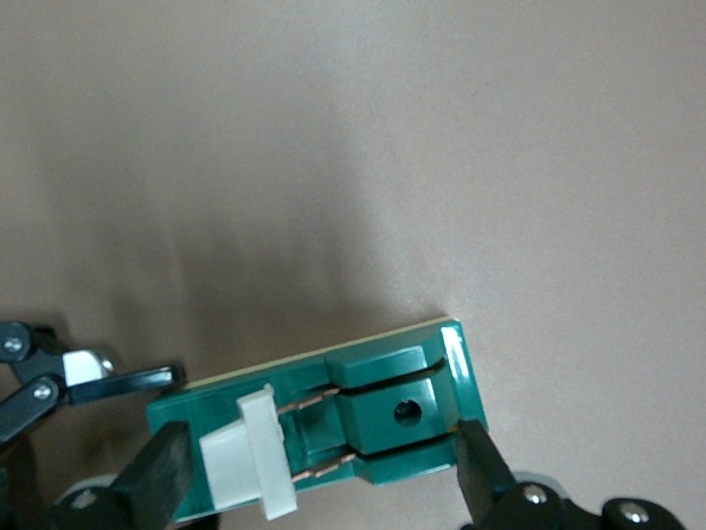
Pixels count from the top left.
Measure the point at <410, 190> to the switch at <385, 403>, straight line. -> Roughly 9.4 centimeters.
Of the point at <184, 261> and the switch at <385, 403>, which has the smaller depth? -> The switch at <385, 403>.
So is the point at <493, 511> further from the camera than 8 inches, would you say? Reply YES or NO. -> NO.
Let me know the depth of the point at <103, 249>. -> Roughly 19.5 centimeters.
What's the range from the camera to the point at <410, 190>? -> Roughly 19.9 centimeters.
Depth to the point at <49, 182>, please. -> Roughly 19.7 centimeters.
